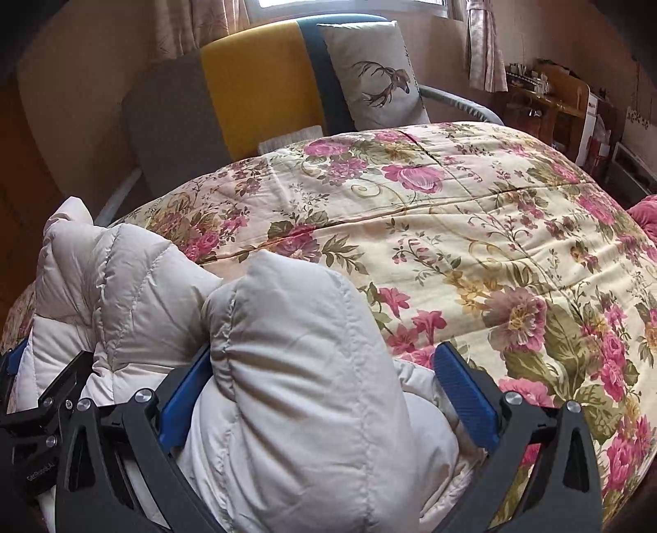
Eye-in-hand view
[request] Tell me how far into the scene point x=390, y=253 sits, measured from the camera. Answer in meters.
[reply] roughly 0.185 meters
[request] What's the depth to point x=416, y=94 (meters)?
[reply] roughly 0.743 meters
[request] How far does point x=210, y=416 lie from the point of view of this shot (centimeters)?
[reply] roughly 7.8 centimeters
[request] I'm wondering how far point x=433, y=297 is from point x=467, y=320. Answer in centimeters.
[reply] roughly 2.8 centimeters
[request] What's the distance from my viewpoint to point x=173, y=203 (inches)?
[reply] roughly 12.0 inches
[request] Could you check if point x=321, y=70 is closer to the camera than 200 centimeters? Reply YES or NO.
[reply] YES
